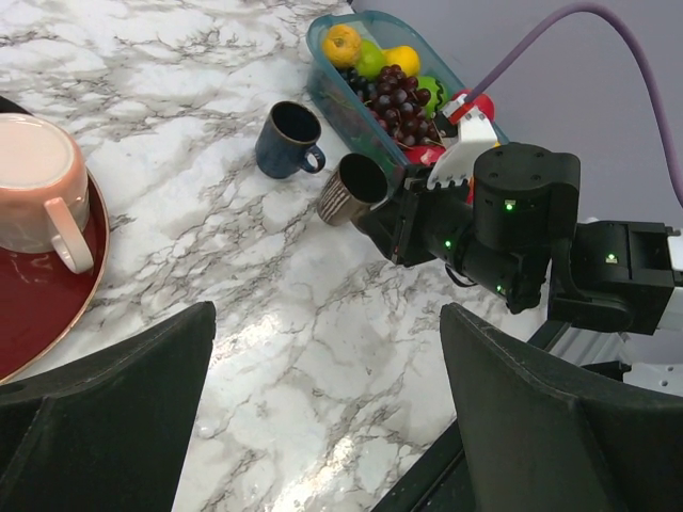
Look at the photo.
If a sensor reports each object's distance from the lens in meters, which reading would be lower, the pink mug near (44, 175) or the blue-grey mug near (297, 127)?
the pink mug
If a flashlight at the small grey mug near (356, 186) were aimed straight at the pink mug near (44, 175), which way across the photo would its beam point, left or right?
left
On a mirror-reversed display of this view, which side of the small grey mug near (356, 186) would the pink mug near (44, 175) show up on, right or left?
right
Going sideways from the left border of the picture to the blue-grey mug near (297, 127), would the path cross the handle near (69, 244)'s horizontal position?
yes
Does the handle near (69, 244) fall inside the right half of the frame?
no
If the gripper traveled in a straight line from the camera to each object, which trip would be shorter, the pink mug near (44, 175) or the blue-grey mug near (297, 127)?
the pink mug
